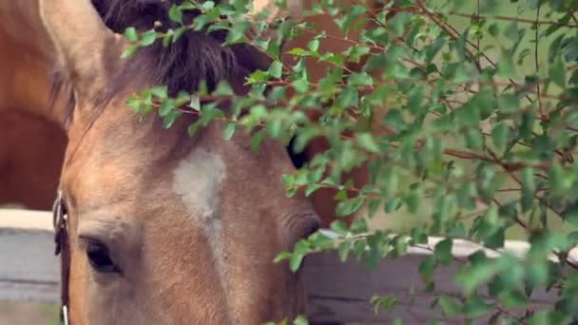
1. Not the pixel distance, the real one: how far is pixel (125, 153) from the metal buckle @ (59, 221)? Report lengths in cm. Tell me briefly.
Approximately 12.4 cm.
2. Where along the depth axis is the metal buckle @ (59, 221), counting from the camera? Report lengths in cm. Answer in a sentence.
That's 117.3 cm.
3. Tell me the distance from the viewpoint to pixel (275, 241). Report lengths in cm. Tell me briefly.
107.3 cm, roughly.
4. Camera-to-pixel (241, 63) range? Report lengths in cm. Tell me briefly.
Roughly 112.1 cm.
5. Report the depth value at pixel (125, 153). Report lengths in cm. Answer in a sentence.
I'd estimate 108.3 cm.
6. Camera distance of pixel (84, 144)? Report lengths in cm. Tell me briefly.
Close to 112.3 cm.
